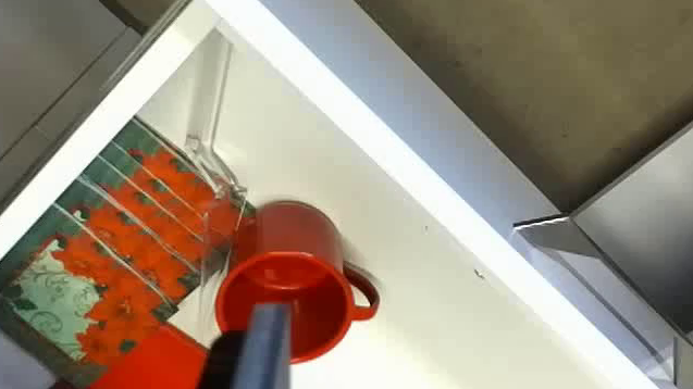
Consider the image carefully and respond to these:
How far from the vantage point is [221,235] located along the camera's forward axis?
1.910ft

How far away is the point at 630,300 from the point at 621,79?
0.886 metres

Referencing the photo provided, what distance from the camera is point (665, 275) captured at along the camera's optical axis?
132.1 centimetres

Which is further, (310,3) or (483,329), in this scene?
(483,329)

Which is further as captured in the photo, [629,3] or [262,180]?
[629,3]

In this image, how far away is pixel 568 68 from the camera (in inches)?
50.90

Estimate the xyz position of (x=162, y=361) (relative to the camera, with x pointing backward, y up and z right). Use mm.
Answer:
(-630, -134, -147)

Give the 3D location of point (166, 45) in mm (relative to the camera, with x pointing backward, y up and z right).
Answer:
(-429, 79, -95)

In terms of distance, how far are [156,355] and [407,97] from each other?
1.018 feet

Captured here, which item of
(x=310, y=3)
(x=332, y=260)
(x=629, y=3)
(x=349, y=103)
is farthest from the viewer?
(x=629, y=3)

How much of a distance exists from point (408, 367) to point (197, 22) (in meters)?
0.344

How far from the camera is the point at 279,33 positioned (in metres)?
0.381

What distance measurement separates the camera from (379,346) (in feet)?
2.073

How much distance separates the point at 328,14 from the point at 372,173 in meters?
0.149

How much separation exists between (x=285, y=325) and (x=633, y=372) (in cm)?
37.5

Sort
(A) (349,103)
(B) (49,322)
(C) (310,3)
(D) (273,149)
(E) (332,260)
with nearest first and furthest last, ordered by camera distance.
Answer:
(A) (349,103)
(C) (310,3)
(E) (332,260)
(D) (273,149)
(B) (49,322)

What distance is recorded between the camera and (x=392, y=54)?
1.644ft

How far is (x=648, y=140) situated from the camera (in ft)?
4.394

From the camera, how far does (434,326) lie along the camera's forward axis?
622 millimetres

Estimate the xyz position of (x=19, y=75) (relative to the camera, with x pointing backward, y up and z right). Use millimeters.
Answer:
(-888, 130, -359)

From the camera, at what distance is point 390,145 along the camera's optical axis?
0.404 meters

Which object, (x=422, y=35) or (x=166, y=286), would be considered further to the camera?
(x=422, y=35)

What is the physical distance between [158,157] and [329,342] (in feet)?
0.575
